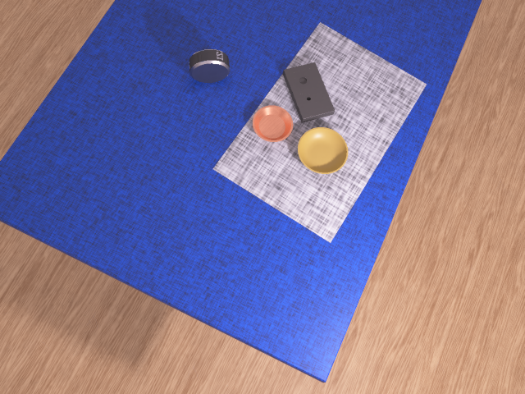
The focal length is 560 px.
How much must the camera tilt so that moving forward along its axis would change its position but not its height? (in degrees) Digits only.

70

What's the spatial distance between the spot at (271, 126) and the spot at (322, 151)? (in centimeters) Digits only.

12.1

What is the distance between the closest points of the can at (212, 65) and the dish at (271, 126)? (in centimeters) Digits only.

10.1

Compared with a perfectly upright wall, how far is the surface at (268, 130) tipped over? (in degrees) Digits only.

90

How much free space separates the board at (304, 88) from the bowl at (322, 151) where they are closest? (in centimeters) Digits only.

3.0

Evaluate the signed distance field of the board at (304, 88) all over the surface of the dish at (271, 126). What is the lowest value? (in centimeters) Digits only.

2.2

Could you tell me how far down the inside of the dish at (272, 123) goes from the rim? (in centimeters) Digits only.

1.3

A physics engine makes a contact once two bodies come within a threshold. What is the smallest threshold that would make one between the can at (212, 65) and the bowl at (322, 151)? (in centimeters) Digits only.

20.7

